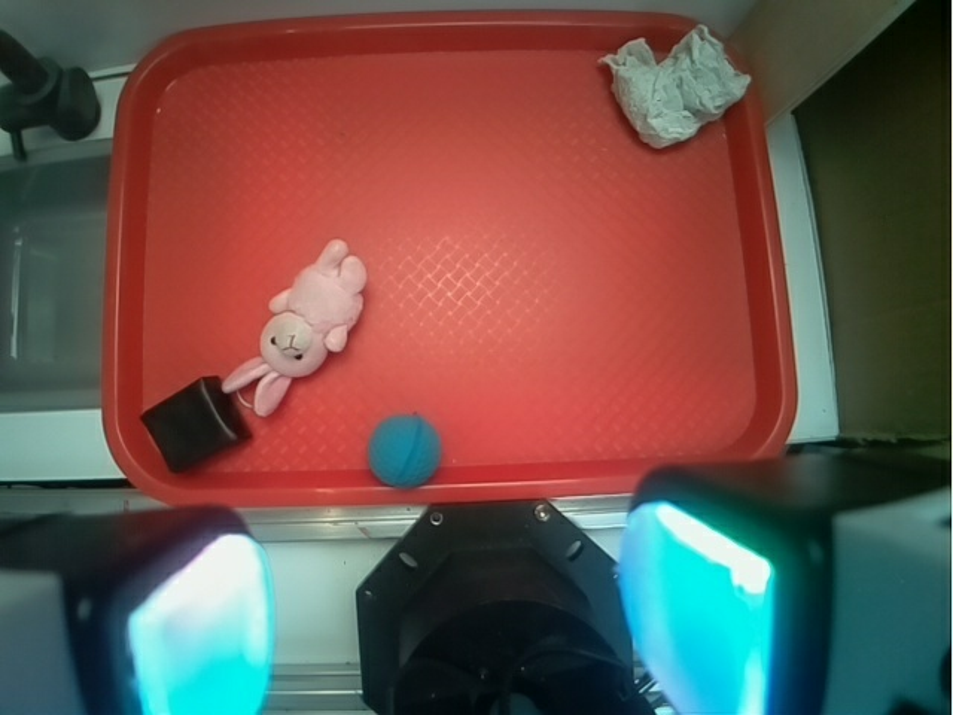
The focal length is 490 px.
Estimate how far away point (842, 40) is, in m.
0.229
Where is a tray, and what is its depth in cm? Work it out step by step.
Position in the image: (448, 29)
Opposite edges: (108, 264), (779, 252)
Size in the image = √((779 - 108)² + (264 - 252)²) = 671 px
Physical size ≈ 41.7 cm
Distance = focal length × physical size / size in the image = 490 × 41.7 / 671 = 30.5 cm
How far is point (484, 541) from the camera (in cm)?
27.1
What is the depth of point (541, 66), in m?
0.318
